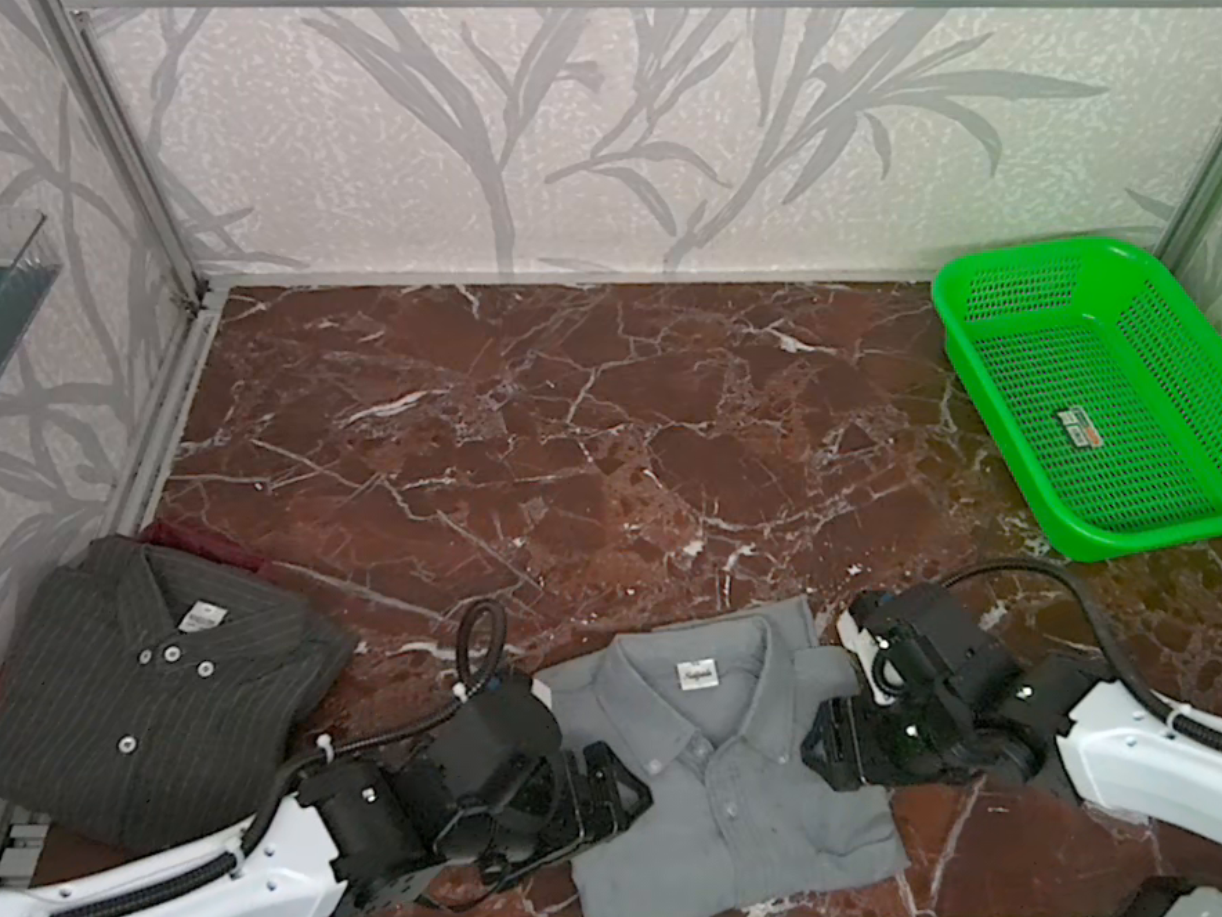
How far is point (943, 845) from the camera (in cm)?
83.7
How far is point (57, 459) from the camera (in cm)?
102.1
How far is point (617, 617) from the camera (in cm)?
96.6
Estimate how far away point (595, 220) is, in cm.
123.0
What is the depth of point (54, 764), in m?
0.82
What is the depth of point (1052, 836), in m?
0.84
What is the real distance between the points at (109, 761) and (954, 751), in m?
0.65
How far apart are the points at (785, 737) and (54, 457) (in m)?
0.76
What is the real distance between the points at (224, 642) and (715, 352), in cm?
60.1
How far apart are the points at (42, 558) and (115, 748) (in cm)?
26.8
